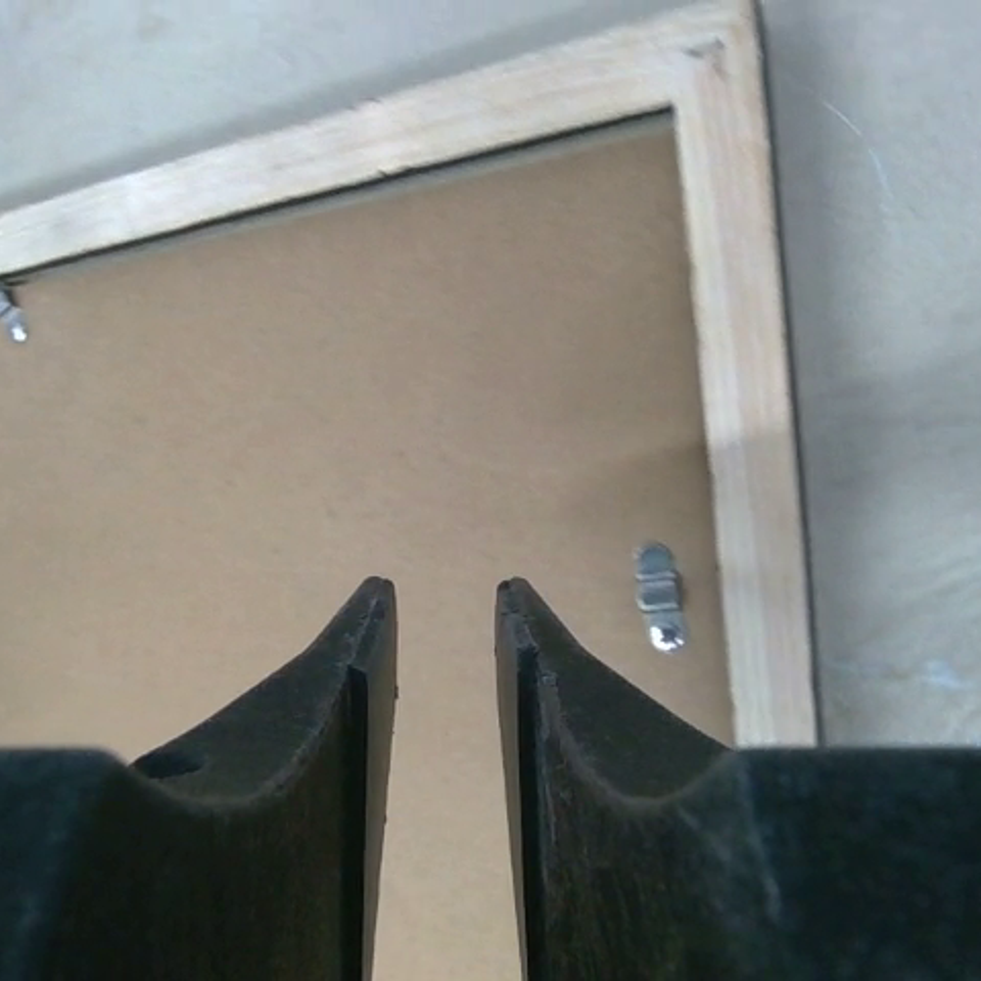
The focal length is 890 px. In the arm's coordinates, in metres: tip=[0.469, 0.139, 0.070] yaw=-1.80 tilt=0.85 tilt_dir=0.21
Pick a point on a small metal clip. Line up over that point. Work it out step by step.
Small metal clip: pixel (657, 567)
Spot straight below the gripper: (547, 543)
Error right in the picture ≈ 0.024 m
Error up in the picture ≈ -0.004 m
Picture right, in the arm's axes = (cos(yaw), sin(yaw)) = (cos(-1.80), sin(-1.80)) = (-0.227, -0.974)
Picture up, in the arm's axes = (-sin(yaw), cos(yaw)) = (0.974, -0.227)
Move = error right * picture right + error up * picture up = 0.024 * (-0.227, -0.974) + (-0.004) * (0.974, -0.227) = (-0.009, -0.022) m
Goal = tip + move = (0.469, 0.139) + (-0.009, -0.022) = (0.460, 0.117) m
Length of the move = sqrt((-0.009)^2 + (-0.022)^2) = 0.024 m
Already lined up (within 0.02 m)? 0.024 >= 0.02, so no
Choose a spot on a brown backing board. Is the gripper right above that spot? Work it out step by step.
Brown backing board: pixel (350, 389)
Spot straight below the gripper: (547, 543)
Error right in the picture ≈ -0.047 m
Error up in the picture ≈ 0.033 m
Picture right, in the arm's axes = (cos(yaw), sin(yaw)) = (cos(-1.80), sin(-1.80)) = (-0.227, -0.974)
Picture up, in the arm's axes = (-sin(yaw), cos(yaw)) = (0.974, -0.227)
Move = error right * picture right + error up * picture up = -0.047 * (-0.227, -0.974) + 0.033 * (0.974, -0.227) = (0.043, 0.038) m
Goal = tip + move = (0.469, 0.139) + (0.043, 0.038) = (0.512, 0.177) m
Length of the move = sqrt(0.043^2 + 0.038^2) = 0.057 m
Lined up (within 0.02 m)? 0.057 >= 0.02, so no
